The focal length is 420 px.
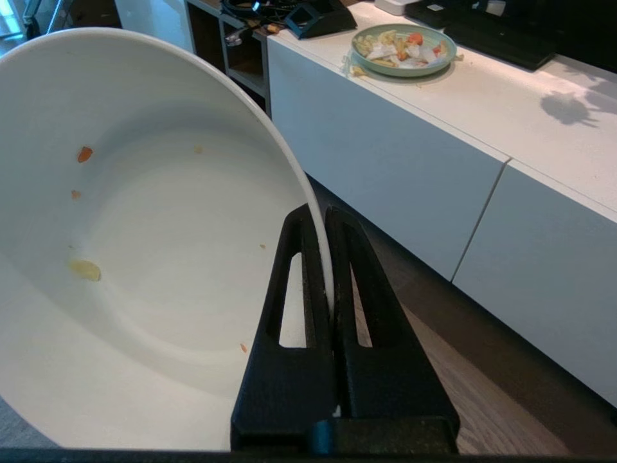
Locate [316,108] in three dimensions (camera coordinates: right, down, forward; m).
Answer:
(0.015, -0.260, 0.880)

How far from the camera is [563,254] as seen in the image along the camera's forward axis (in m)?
0.605

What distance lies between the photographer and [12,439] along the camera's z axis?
0.708 meters

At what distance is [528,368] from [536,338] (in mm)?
137

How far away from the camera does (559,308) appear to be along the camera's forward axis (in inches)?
25.85

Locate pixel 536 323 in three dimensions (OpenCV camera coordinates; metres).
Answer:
(0.380, 0.153, 0.706)

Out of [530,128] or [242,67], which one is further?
[242,67]

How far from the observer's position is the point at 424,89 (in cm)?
73.7

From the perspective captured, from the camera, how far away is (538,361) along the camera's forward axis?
0.837 m

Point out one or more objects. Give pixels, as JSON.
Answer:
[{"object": "dish", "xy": [133, 244]}]

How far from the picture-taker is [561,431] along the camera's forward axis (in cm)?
74.9

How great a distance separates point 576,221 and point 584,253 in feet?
0.159

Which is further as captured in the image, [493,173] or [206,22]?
[206,22]

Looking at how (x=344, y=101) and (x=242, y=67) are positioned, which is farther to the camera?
(x=242, y=67)

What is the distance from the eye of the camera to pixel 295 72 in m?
0.874

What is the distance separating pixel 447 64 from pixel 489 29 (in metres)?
0.150

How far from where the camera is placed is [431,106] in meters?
0.703

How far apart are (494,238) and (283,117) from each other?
561 mm
